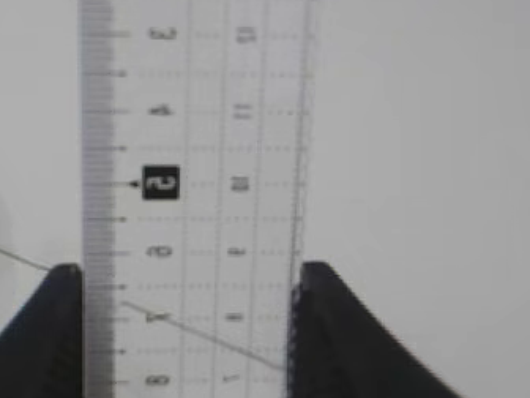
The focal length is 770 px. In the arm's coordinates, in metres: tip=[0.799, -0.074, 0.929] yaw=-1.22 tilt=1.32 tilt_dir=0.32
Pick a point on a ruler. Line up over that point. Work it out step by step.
Ruler: pixel (197, 90)
Spot straight below the gripper: (185, 286)
Offset right in the picture ≈ -0.003 m
Offset up in the picture ≈ 0.006 m
Picture right, in the arm's axes = (cos(yaw), sin(yaw)) = (cos(-1.22), sin(-1.22)) = (0.344, -0.939)
Picture up, in the arm's axes = (-sin(yaw), cos(yaw)) = (0.939, 0.344)
Move = offset right × picture right + offset up × picture up = -0.003 × (0.344, -0.939) + 0.006 × (0.939, 0.344) = (0.005, 0.005) m
Goal = tip + move = (0.799, -0.074) + (0.005, 0.005) = (0.804, -0.069) m
Distance to move = √(0.005² + 0.005²) = 0.007 m
Already lined up (within 0.02 m)? 0.007 < 0.02, so yes
